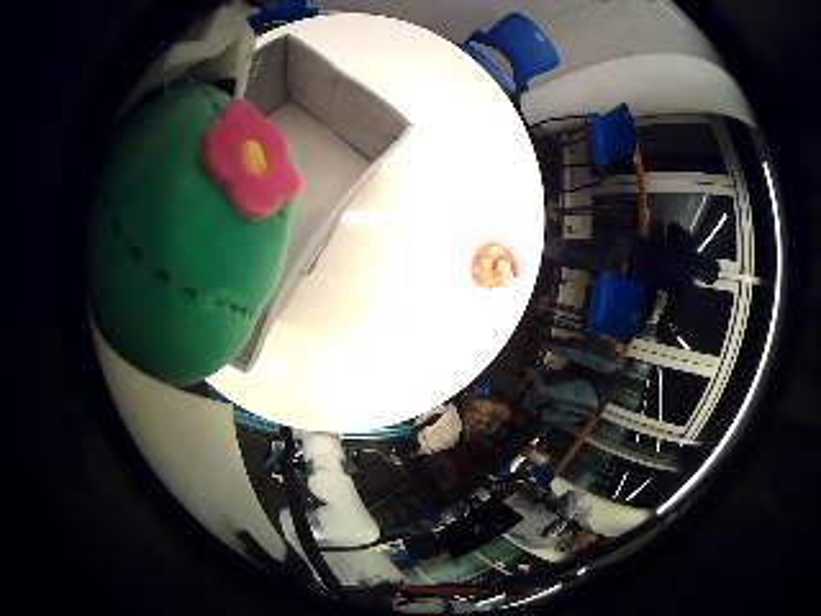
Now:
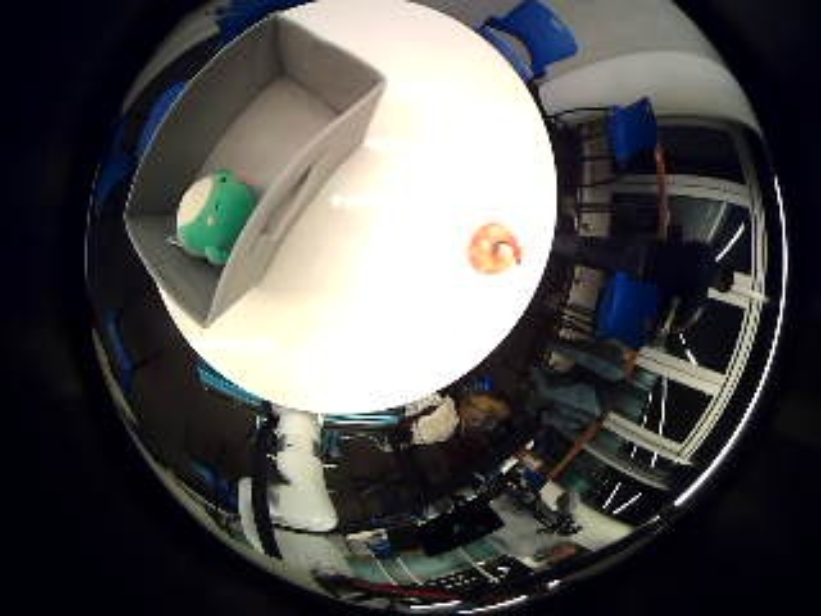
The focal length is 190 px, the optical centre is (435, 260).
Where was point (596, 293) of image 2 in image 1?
[583, 292]
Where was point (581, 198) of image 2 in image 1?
[562, 202]
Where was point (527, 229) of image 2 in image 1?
[522, 245]
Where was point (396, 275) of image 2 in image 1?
[410, 297]
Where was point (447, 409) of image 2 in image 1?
[451, 416]
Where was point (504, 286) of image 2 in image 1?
[503, 298]
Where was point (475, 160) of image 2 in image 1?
[474, 185]
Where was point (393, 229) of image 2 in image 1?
[406, 256]
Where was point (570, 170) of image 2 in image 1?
[551, 176]
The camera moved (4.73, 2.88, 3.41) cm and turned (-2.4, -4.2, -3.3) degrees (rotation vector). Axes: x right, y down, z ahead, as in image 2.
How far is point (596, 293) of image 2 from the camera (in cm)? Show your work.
Match in image 1: (583, 292)
Lens distortion: too large to triangulate
Estimated depth ≈ 192.6 cm
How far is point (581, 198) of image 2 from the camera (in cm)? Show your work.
Match in image 1: (562, 202)
Lens distortion: too large to triangulate
Estimated depth ≈ 189.8 cm
